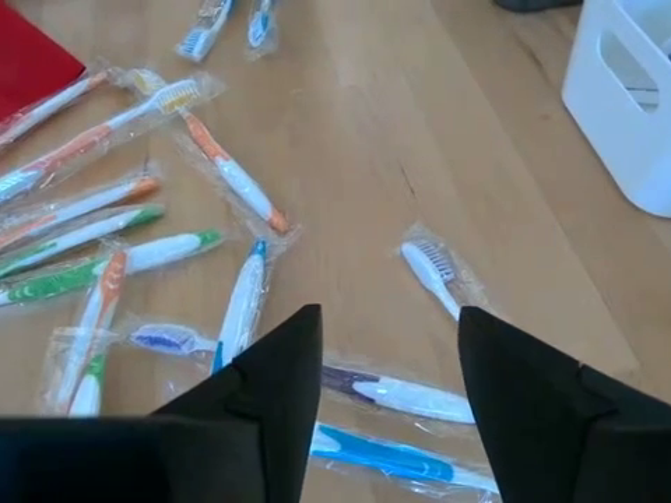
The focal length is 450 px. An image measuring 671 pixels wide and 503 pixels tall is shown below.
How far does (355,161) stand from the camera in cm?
29.4

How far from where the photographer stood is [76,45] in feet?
1.264

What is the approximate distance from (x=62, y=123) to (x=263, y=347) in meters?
0.338

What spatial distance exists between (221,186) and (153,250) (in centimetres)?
6.1

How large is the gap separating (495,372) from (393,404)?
0.443ft

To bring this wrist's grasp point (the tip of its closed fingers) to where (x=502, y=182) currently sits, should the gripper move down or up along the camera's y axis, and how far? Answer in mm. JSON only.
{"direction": "up", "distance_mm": 61}

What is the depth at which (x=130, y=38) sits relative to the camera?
15.07 inches

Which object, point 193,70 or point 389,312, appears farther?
point 193,70

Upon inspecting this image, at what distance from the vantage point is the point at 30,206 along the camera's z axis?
30.0 cm

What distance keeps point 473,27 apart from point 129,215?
290mm

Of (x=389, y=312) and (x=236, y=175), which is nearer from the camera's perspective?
(x=389, y=312)

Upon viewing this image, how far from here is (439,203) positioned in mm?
271

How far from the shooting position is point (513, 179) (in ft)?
0.903

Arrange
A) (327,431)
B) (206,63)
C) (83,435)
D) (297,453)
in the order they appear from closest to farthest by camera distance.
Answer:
(83,435), (297,453), (327,431), (206,63)

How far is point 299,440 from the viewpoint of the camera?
8.1 cm

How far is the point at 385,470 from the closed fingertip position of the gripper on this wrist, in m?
0.114

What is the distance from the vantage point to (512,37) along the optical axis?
13.47 inches

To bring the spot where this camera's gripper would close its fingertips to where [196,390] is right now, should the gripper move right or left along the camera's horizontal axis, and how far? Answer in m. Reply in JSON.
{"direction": "left", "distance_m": 0.034}

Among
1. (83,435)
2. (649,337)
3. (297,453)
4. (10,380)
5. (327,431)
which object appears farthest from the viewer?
(10,380)

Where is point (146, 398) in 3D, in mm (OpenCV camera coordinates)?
(-94, 74, 229)

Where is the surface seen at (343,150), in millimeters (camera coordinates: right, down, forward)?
(5, -67, 299)

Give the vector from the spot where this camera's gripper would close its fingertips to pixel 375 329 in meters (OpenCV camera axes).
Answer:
(0.006, 0.022, 0.128)

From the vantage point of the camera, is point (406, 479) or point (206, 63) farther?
point (206, 63)

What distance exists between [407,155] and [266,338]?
0.230m

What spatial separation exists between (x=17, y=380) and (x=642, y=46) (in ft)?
1.169

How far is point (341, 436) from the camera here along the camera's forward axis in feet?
0.645

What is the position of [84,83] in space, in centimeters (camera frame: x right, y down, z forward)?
(-19.2, -12.9, 35.3)
